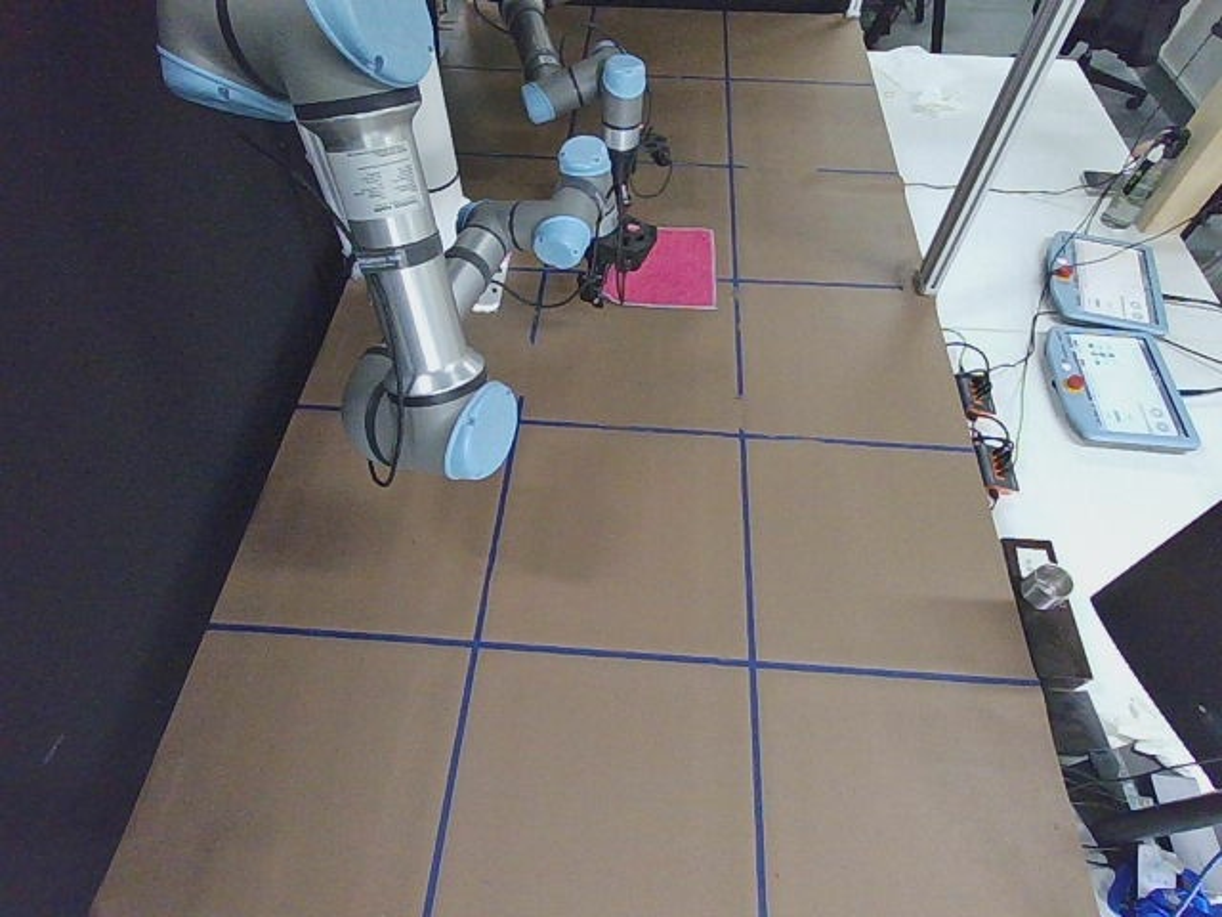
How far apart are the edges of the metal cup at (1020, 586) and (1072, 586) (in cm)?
7.5
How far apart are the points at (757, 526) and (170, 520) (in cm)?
90.7
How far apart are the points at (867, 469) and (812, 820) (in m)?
0.560
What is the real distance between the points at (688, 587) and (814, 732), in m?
0.262
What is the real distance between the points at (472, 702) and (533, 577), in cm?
20.0
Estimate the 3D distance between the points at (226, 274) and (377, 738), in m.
0.777
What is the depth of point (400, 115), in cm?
63.6
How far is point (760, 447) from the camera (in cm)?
122.3
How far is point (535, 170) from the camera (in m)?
1.673
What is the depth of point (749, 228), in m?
1.565
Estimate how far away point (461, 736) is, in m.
0.952
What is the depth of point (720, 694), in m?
0.983
